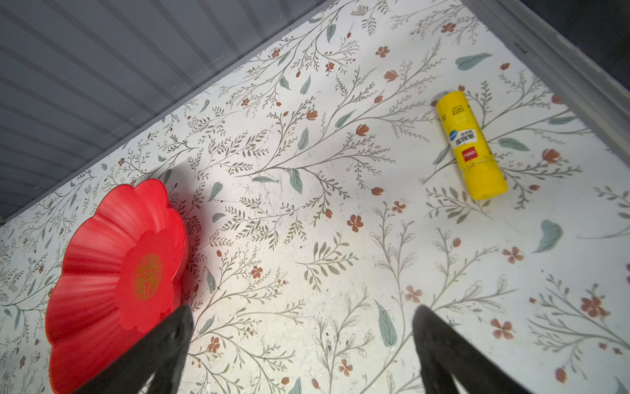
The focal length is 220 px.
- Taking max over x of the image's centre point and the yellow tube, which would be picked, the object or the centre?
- the object
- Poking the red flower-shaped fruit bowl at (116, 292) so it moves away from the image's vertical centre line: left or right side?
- right
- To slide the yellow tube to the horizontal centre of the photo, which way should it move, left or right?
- left
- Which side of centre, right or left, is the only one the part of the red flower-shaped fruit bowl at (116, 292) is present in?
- left
